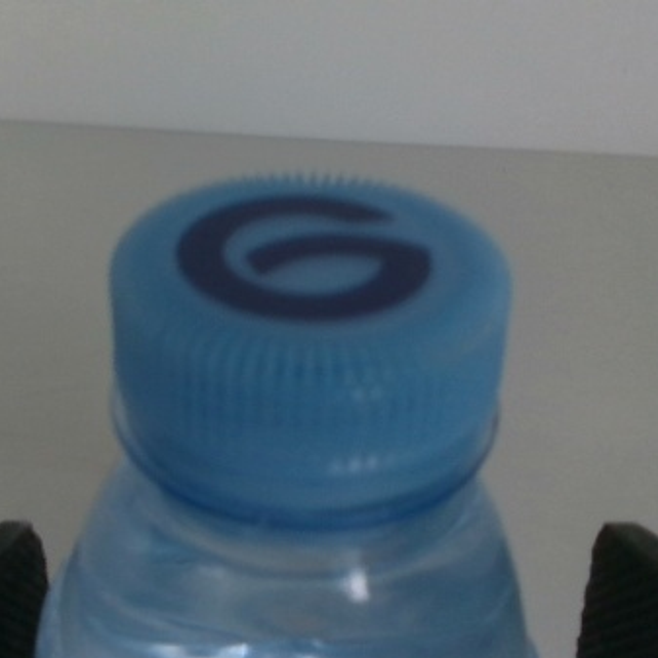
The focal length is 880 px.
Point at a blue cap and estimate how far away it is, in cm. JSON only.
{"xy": [315, 291], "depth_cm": 35.7}
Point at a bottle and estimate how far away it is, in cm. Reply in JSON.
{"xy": [287, 573], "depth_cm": 24.8}
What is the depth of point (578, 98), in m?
0.460
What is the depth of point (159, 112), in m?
0.471
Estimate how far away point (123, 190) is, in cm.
41.4
